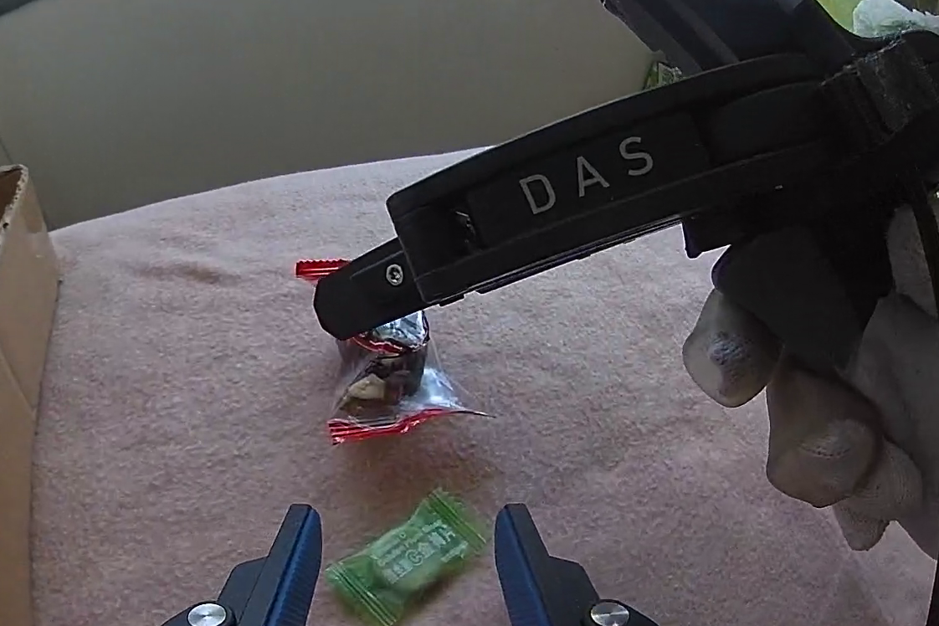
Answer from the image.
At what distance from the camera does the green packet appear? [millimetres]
142
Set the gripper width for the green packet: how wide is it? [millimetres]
21
